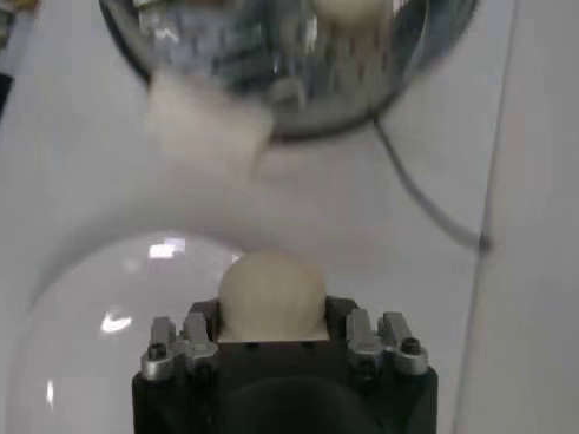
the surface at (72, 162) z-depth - 17 in
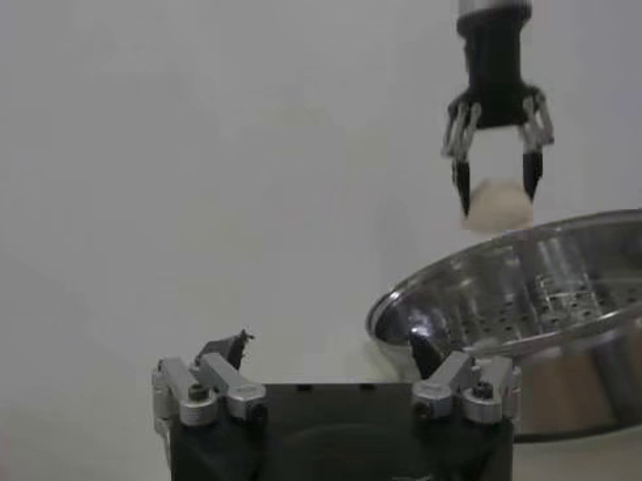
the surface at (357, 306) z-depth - 28 in
